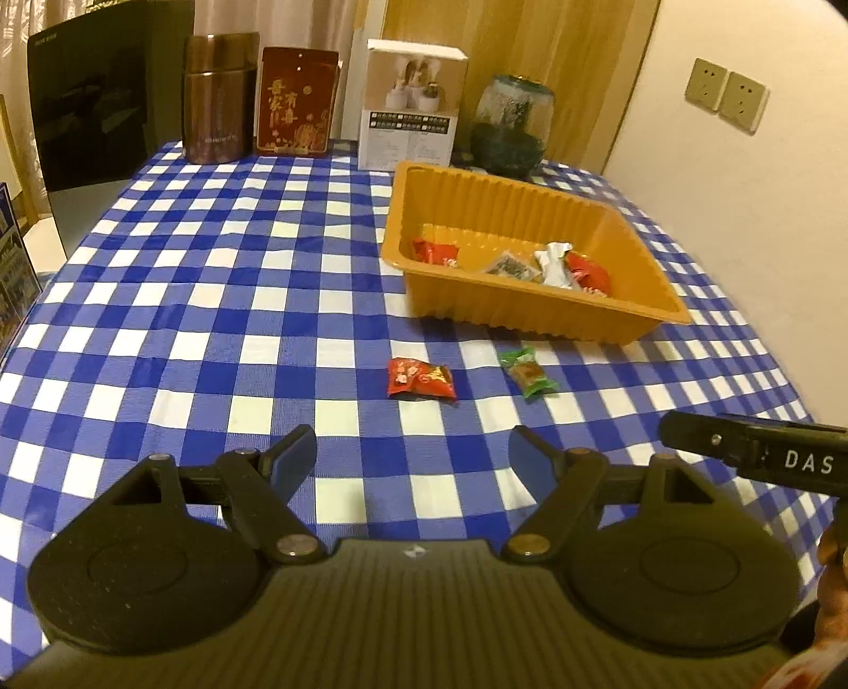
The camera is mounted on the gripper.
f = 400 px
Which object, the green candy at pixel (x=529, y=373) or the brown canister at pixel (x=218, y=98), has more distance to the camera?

The brown canister.

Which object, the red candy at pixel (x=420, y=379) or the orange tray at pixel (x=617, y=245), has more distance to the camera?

The orange tray.

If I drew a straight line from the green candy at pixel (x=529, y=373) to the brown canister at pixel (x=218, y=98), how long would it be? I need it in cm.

Around 50.3 cm.

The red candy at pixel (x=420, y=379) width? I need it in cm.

Around 2.3 cm.

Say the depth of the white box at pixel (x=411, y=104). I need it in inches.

Around 18.2 in.

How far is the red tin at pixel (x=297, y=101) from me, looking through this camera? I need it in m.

Around 0.459 m.

